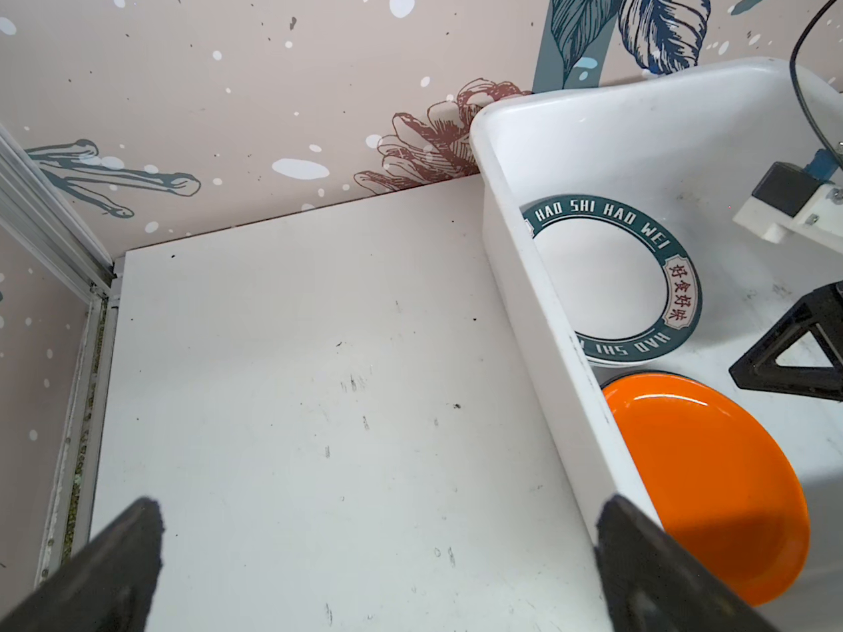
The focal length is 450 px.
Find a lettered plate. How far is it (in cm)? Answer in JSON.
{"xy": [621, 268], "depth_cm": 44.7}
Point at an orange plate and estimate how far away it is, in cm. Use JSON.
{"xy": [719, 476], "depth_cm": 34.8}
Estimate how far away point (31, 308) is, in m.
0.46
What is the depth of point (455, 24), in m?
0.44
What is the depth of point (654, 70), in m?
0.54
